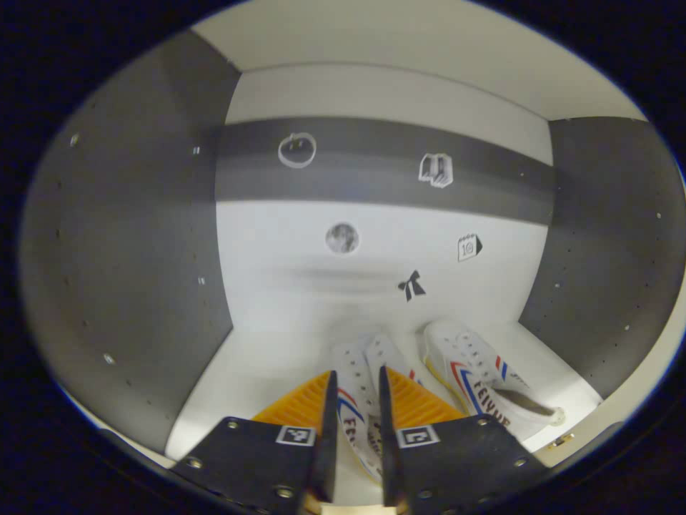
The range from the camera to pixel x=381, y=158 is 25.7 centimetres.
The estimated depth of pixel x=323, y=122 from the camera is 23.8 centimetres.
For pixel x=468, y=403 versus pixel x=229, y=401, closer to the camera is pixel x=468, y=403.
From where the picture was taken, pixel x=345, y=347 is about 26.9 centimetres away.
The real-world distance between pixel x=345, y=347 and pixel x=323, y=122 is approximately 32.2 centimetres.
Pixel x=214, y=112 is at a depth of 19.7 centimetres.
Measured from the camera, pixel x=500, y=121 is 22.5 centimetres away.
